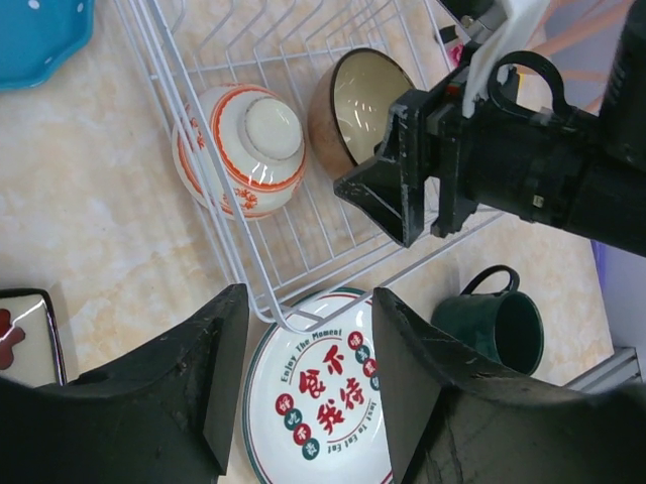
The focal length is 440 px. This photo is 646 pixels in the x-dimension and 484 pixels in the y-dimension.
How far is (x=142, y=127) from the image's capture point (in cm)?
34.8

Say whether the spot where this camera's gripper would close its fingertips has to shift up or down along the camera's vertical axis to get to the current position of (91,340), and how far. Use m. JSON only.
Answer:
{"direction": "down", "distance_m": 0.051}

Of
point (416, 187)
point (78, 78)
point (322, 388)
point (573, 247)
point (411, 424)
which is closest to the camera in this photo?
point (411, 424)

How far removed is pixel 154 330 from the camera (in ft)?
1.088

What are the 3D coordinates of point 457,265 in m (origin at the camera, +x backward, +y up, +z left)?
(-0.542, -0.029, -0.165)

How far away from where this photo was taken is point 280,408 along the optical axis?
376 millimetres

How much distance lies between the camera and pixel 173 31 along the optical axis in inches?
14.56

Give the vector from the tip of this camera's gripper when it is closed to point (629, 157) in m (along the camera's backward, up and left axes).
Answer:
(-0.038, 0.055, -0.135)

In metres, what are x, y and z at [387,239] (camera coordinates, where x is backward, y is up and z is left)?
(-0.482, 0.003, -0.070)

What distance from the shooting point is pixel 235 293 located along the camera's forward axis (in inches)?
5.25

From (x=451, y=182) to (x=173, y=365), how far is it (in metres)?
0.201

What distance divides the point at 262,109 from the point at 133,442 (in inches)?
11.26

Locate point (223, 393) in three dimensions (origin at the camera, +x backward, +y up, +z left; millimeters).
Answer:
(-107, -38, 25)

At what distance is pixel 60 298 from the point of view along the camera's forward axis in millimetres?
298

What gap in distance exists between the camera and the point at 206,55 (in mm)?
389

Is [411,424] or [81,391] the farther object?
[411,424]

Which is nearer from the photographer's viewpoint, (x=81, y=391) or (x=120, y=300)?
(x=81, y=391)

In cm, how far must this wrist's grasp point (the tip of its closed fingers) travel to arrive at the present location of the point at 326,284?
28.1

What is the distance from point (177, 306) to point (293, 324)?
0.329 feet

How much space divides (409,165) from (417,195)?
0.026 meters

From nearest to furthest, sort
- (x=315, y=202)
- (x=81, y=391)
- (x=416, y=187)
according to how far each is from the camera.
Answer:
(x=81, y=391) → (x=416, y=187) → (x=315, y=202)

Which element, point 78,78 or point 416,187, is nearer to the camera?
point 416,187

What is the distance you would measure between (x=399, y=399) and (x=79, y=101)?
1.092 feet

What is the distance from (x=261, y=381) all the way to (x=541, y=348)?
0.302 metres

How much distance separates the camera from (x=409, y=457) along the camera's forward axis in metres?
0.092

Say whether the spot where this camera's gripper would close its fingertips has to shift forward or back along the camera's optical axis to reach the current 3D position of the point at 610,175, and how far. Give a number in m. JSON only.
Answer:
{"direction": "forward", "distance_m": 0.058}

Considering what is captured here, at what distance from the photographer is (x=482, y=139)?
0.237 m
